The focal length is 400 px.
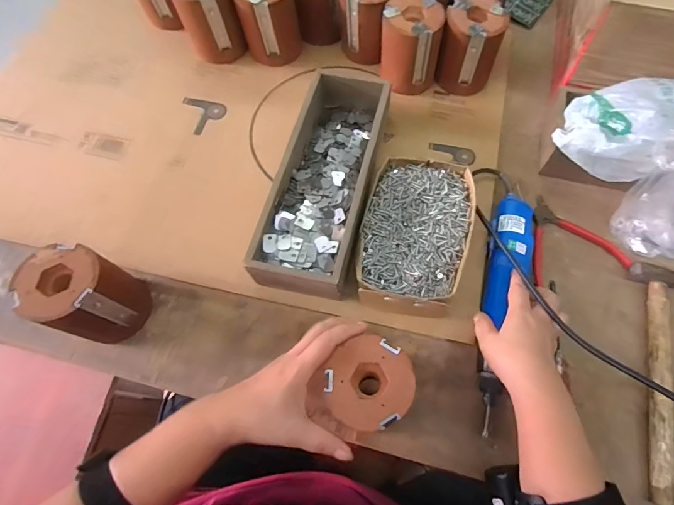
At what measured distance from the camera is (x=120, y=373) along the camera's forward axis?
0.456 metres

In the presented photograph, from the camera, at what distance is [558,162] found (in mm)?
486

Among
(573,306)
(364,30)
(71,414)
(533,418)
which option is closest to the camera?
(533,418)

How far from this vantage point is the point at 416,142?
21.34 inches

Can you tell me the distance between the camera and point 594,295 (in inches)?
17.72

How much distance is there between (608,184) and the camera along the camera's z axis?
0.464m

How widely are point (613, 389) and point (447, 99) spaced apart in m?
0.427

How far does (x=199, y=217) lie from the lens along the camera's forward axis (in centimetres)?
52.2

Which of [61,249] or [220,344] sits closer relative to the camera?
[61,249]

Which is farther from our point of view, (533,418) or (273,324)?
(273,324)

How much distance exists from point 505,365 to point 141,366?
1.247 feet

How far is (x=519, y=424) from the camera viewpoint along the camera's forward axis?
32.7 centimetres

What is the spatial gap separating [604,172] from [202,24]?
552mm

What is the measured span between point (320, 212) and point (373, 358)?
0.609ft

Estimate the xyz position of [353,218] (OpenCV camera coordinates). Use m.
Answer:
(0.019, -0.036, 0.433)

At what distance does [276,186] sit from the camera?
0.459 metres

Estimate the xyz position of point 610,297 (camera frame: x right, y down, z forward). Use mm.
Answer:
(324, 53, 446)

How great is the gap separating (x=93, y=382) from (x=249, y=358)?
0.376 meters

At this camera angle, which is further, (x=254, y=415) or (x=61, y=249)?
(x=61, y=249)

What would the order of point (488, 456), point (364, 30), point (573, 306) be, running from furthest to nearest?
point (364, 30) > point (573, 306) > point (488, 456)

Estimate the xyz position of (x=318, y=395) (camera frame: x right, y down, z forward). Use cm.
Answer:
(-1.5, 12.5, 35.5)

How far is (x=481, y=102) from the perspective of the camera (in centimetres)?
56.2

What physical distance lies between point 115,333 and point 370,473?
15.25 inches
